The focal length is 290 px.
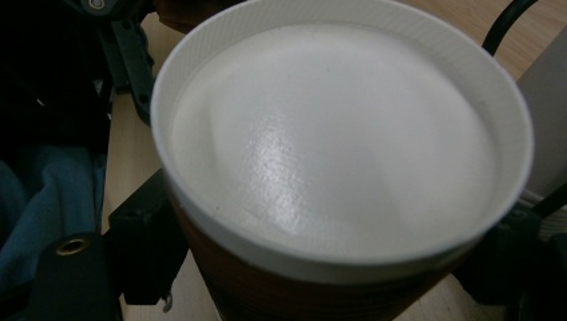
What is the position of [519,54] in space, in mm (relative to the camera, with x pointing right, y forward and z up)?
(227, 275, 103)

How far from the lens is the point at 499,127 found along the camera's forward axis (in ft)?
0.246

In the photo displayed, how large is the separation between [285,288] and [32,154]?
32.7cm

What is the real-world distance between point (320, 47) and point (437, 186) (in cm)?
5.3

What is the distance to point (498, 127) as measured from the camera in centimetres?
7.5

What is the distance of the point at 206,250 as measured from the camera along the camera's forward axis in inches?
2.39

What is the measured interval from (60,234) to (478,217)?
24.4cm

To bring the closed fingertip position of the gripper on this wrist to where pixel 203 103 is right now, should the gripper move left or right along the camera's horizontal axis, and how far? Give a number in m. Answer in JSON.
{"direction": "left", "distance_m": 0.030}

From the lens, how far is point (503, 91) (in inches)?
2.99

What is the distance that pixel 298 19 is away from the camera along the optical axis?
0.307 ft

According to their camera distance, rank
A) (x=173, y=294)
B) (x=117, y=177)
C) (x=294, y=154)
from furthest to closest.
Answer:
(x=117, y=177) → (x=173, y=294) → (x=294, y=154)

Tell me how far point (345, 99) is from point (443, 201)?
0.036 metres

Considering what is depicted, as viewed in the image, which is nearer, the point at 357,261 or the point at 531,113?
the point at 357,261

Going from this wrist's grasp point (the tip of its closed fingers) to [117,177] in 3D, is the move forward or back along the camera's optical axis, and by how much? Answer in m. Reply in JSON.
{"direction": "forward", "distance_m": 0.148}

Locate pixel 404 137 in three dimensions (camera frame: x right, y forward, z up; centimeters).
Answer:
(3.2, 7.5, 0.6)

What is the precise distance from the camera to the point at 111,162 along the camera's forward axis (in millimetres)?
271

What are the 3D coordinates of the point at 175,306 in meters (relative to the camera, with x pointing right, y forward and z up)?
(-0.071, 0.193, -0.097)

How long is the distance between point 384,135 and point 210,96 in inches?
1.88

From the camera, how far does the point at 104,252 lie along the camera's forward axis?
0.201ft

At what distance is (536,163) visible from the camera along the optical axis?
0.445ft

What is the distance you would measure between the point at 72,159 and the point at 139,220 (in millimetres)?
258

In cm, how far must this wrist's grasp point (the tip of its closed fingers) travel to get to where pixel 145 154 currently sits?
21.0

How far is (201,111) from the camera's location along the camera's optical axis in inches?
3.04

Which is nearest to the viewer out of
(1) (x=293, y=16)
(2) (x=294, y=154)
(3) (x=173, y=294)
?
(2) (x=294, y=154)

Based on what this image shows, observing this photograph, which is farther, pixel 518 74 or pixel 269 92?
pixel 518 74

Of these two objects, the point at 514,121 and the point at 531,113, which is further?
the point at 531,113

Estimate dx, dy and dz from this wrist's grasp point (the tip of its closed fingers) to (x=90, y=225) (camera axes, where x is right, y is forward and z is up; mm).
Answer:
(-155, 107, -41)
